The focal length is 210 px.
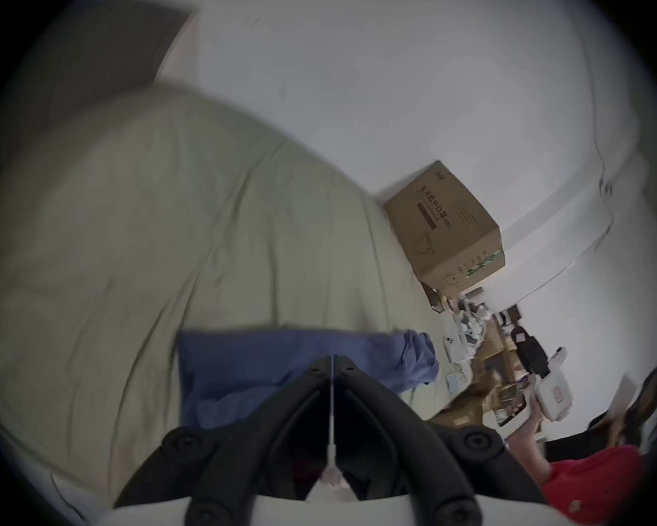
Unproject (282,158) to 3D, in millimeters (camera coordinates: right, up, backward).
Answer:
(-178, 406, -744)

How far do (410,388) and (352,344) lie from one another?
26.0 cm

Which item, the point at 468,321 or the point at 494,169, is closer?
the point at 468,321

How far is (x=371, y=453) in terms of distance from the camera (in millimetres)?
58

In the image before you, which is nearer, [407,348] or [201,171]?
[201,171]

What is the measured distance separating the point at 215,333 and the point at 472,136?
1587 mm

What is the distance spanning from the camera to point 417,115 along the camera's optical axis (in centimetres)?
89.4

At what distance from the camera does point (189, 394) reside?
180 millimetres

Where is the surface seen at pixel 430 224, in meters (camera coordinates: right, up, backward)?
(0.556, 0.211, -1.052)

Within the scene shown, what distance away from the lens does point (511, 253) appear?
1.846m

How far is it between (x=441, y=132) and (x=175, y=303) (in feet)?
4.651

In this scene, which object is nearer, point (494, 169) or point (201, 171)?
point (201, 171)

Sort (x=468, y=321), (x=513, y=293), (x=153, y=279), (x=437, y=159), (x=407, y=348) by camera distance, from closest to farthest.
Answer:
(x=153, y=279) → (x=407, y=348) → (x=468, y=321) → (x=437, y=159) → (x=513, y=293)

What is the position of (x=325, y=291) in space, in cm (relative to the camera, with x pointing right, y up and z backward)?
(-0.6, -6.4, -46.9)

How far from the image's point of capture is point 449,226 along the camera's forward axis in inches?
37.60

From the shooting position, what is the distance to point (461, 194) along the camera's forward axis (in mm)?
941

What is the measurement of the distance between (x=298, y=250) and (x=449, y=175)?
41.60 inches

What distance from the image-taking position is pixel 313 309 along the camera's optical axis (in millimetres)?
410

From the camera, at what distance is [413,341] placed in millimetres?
509

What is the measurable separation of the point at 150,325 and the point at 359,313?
0.439m

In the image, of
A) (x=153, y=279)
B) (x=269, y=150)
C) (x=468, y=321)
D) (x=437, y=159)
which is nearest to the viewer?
(x=153, y=279)

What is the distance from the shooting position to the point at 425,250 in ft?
3.379

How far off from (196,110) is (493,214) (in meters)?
2.295
